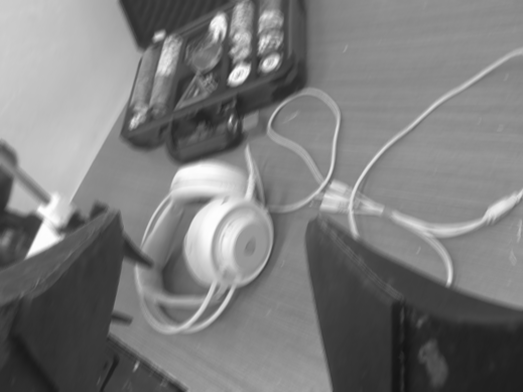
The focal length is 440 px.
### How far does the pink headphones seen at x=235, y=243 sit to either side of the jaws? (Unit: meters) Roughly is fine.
0.02 m right

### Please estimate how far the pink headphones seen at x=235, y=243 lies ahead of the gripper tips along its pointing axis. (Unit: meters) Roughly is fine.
0.15 m

